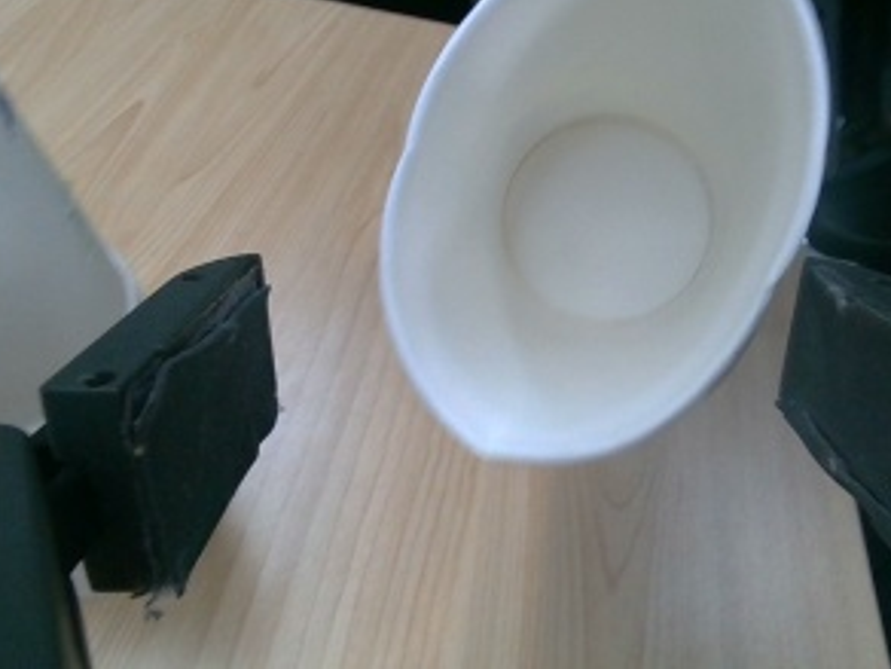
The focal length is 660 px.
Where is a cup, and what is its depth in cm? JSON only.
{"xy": [608, 175], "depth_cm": 15.4}
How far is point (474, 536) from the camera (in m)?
0.242
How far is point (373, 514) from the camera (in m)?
0.242
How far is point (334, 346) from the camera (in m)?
0.287
